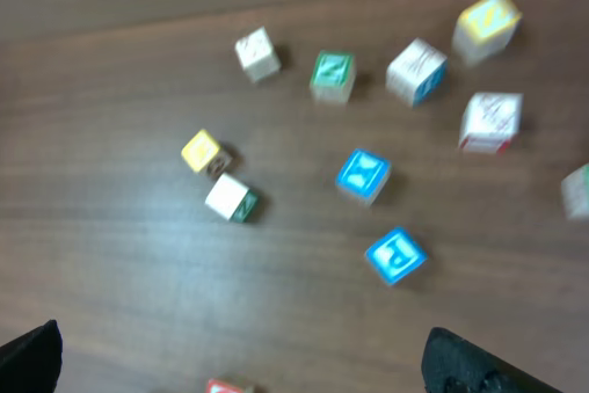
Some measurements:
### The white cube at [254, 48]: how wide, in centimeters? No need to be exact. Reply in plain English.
The white cube at [254, 48]: about 3 cm.

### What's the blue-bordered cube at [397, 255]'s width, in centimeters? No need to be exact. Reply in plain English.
Approximately 3 cm.

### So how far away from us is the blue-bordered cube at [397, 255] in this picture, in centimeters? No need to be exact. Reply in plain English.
Somewhere near 27 cm.

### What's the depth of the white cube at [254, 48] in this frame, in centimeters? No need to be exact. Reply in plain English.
35 cm.

